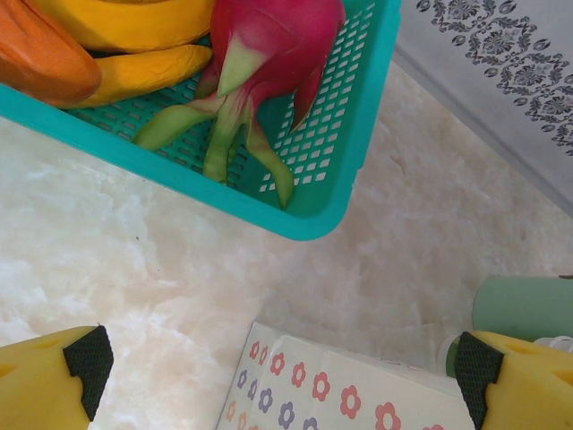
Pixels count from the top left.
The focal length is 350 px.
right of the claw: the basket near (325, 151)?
yes

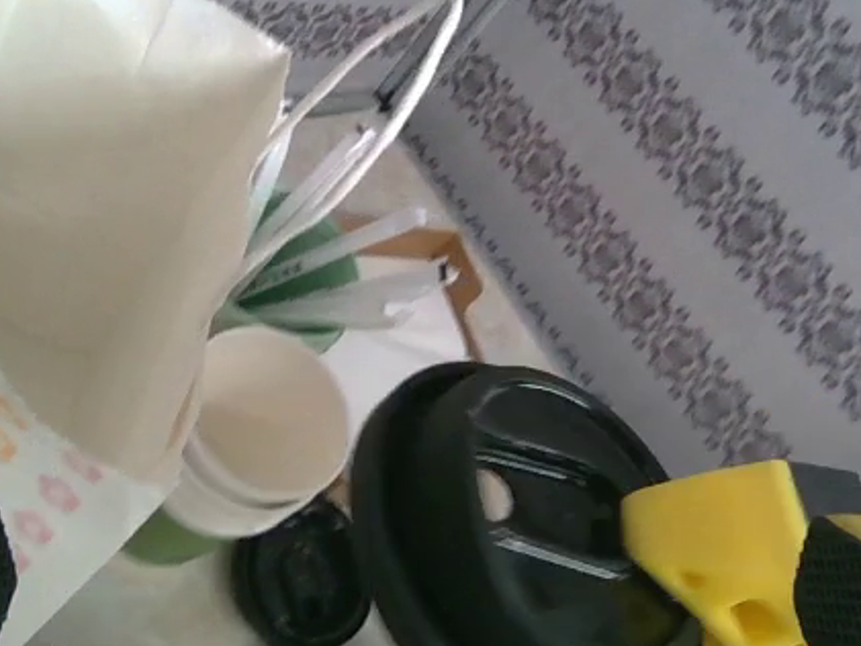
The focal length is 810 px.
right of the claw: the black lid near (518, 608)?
yes

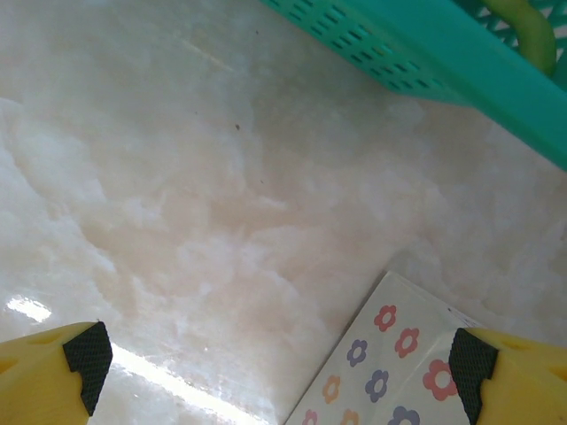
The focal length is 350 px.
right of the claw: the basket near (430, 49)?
yes

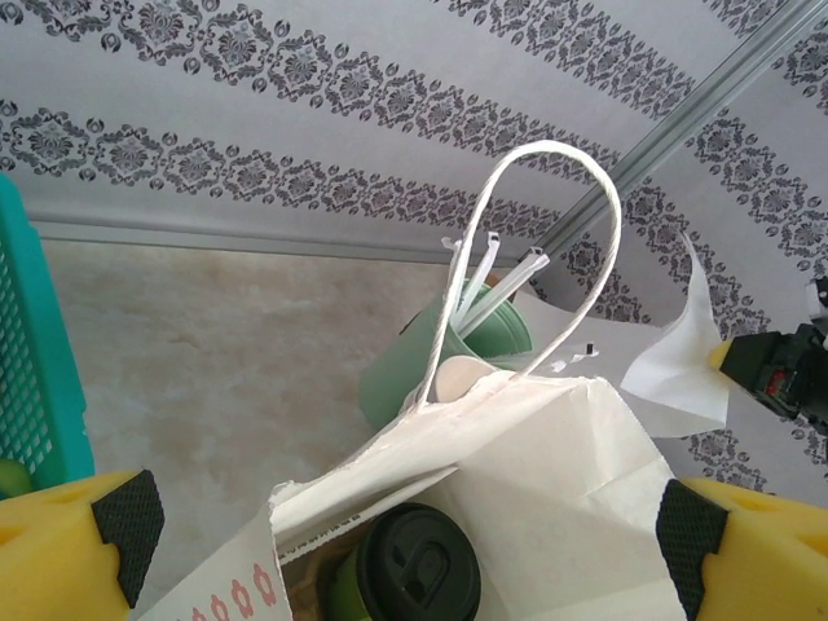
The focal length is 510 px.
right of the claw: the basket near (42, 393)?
no

